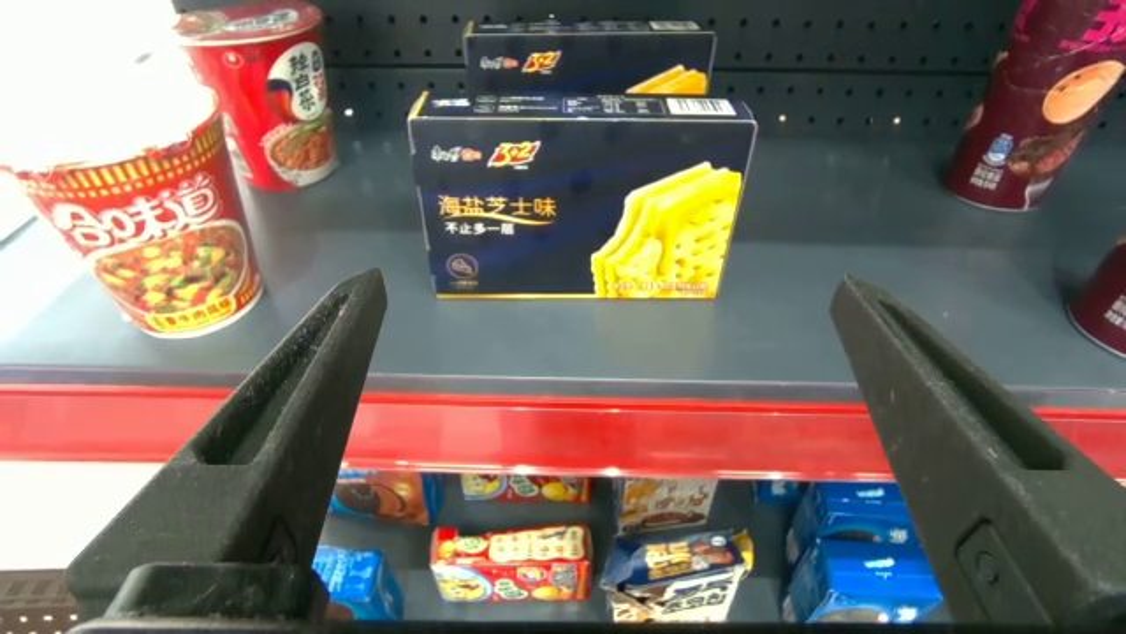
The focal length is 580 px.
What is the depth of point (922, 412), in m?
0.095
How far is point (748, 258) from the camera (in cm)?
34.7
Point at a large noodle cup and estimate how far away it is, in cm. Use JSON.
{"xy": [146, 210], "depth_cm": 24.5}
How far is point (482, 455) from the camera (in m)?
0.282
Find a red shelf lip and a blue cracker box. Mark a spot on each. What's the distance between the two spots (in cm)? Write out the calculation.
Red shelf lip: pixel (99, 423), depth ~ 28.4 cm
Blue cracker box: pixel (581, 187), depth ~ 27.9 cm
Offset in the image plane ~ 26.8 cm
Depth offset = 28.4 - 27.9 = 0.5 cm
Straight-line distance = sqrt(offset in the image plane**2 + depth offset**2) = sqrt(26.8**2 + 0.5**2) = 26.8 cm
